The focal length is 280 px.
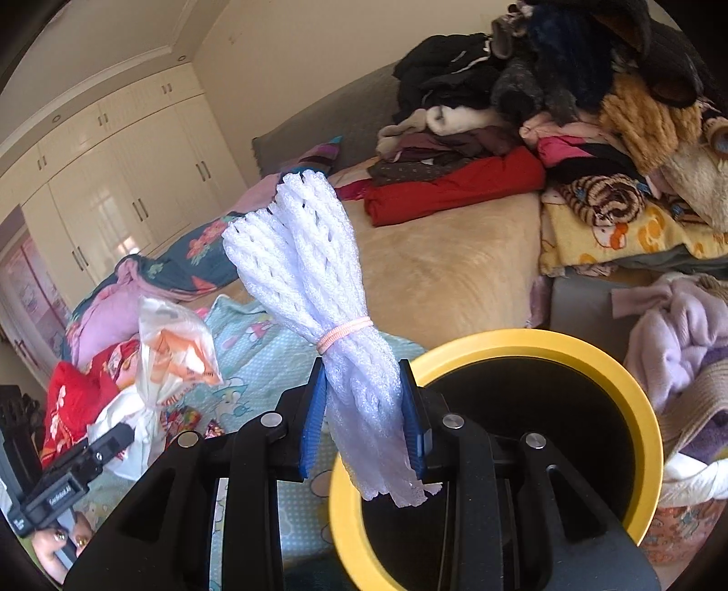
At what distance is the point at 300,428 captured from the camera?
7.5cm

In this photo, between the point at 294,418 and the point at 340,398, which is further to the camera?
the point at 340,398

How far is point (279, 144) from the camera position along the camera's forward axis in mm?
1832

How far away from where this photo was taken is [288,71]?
1.543 metres

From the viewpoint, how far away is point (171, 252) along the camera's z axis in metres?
1.019

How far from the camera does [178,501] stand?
0.040 metres

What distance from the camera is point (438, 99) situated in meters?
0.675

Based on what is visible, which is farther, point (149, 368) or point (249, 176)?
point (249, 176)

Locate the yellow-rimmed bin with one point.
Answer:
(637, 396)

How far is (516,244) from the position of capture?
51.0 cm

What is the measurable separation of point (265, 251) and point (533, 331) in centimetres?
24.5

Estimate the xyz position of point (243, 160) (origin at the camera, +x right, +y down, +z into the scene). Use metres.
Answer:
(-1.291, -1.501, 2.579)

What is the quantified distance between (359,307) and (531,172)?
701mm

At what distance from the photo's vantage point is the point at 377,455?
10.0cm

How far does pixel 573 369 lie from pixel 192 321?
31.6 cm

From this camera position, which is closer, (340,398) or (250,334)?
(340,398)

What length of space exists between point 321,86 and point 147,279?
1.635m

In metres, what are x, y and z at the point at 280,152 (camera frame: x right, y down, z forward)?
(-0.619, -1.109, 1.859)
